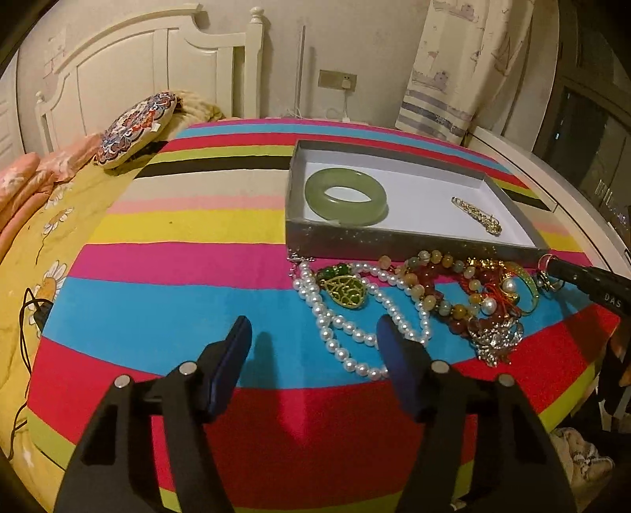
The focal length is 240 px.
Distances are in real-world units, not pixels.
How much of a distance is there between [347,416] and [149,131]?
870 mm

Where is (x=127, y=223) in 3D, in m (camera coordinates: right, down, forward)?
(-0.194, -0.038, 0.196)

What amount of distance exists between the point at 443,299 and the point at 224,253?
0.543ft

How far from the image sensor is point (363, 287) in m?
0.162

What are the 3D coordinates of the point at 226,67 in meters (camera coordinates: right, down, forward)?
(-0.388, -0.849, 0.770)

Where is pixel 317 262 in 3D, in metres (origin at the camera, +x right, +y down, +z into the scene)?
(0.002, 0.002, 0.182)

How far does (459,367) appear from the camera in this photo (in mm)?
128

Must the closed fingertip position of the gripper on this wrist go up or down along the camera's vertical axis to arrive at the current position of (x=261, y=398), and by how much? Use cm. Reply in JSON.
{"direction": "down", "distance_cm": 3.8}

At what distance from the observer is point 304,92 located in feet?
3.112

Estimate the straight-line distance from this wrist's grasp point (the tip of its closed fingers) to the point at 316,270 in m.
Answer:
0.053

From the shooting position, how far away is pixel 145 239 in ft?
0.599

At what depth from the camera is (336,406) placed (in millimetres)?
112

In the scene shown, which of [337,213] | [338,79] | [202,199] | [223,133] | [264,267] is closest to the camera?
[264,267]

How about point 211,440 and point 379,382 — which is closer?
point 211,440

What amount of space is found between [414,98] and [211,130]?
78.0cm

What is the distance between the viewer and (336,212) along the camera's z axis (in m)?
0.205

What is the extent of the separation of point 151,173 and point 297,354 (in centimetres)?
31.5

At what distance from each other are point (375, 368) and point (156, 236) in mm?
205

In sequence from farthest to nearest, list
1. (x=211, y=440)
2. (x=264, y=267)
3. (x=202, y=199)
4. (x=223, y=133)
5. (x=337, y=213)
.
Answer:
1. (x=223, y=133)
2. (x=202, y=199)
3. (x=337, y=213)
4. (x=264, y=267)
5. (x=211, y=440)

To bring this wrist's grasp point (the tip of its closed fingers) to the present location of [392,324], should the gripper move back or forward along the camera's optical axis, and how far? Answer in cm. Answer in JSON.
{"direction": "back", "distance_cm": 2.4}

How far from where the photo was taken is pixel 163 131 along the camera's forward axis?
650mm

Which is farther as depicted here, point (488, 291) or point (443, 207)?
point (443, 207)

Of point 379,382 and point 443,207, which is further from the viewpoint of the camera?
point 443,207

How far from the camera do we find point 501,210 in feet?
0.881

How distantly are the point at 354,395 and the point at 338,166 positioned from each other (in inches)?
10.44

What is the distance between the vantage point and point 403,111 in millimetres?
806

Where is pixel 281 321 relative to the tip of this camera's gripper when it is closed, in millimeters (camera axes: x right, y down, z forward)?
(-20, 3, 15)
